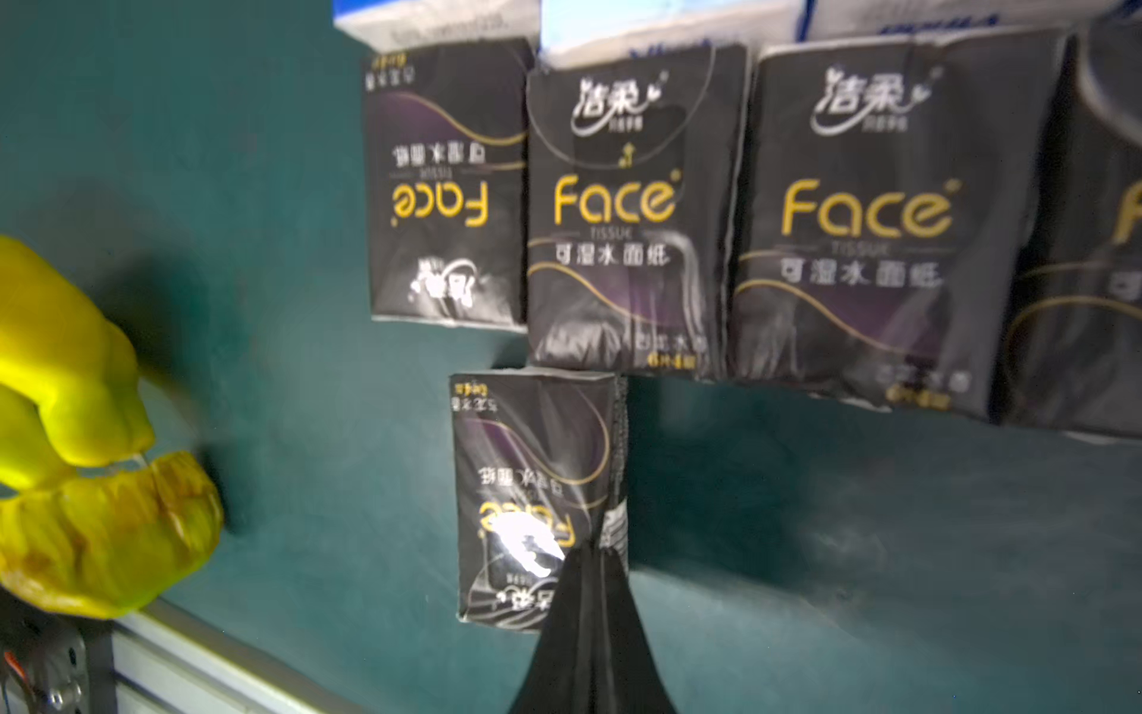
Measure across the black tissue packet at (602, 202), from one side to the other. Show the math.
Actual size ≈ 4.3 cm
Edges: (529, 197), (731, 213)
Apparent size = √((731 - 529)² + (213 - 197)²) = 203 px
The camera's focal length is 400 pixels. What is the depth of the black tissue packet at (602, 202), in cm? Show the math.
Distance from the camera = focal length × actual size / apparent size = 400 × 4.3 / 203 = 8.5 cm
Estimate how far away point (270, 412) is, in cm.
15.4
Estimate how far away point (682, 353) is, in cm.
8.4
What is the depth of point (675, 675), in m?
0.12
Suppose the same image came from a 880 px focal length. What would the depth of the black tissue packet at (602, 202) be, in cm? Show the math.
Distance from the camera = focal length × actual size / apparent size = 880 × 4.3 / 203 = 18.6 cm
